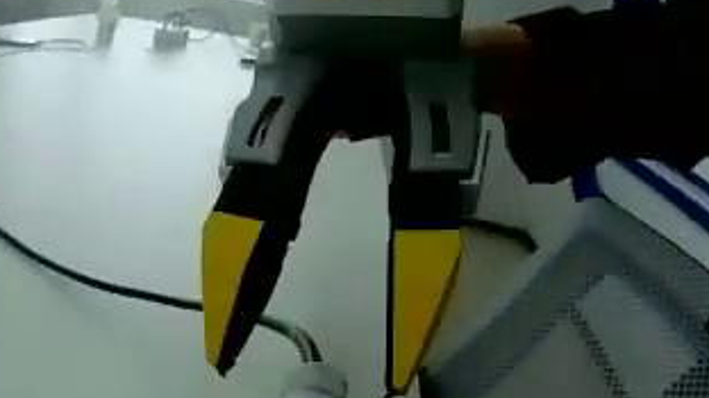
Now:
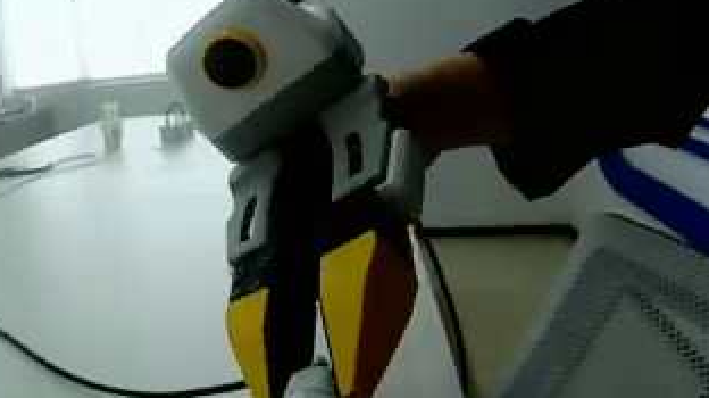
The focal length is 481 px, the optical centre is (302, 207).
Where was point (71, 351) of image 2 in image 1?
[22, 218]
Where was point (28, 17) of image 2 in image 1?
out of view
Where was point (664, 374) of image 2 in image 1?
[624, 370]
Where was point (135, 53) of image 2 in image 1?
out of view
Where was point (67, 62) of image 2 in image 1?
out of view
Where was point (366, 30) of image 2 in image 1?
out of view
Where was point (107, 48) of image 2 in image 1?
out of view
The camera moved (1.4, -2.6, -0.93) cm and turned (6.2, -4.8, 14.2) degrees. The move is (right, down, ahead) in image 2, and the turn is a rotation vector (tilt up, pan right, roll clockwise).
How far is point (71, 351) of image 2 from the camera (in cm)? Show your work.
Same point in image 1: (22, 218)
Lens distortion: too large to triangulate
Depth by eye ≈ 39.6 cm
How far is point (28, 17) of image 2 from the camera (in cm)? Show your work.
Same point in image 1: out of view, so can't triangulate
Depth by eye ≈ 246.2 cm
